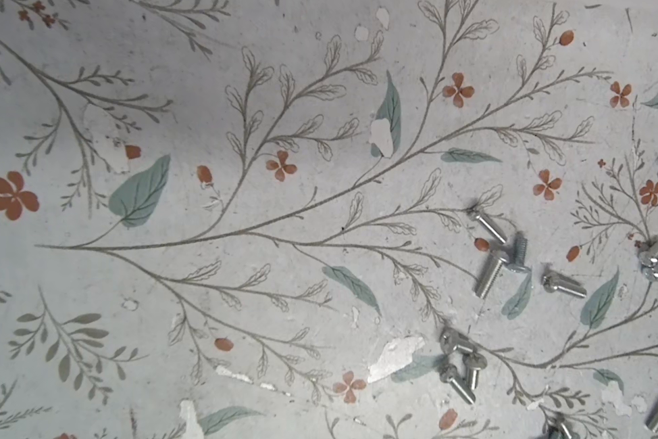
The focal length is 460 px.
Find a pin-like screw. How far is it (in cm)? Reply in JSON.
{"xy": [482, 218], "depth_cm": 21.6}
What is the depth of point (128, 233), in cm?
19.3
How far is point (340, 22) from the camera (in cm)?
19.5
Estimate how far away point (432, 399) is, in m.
0.223
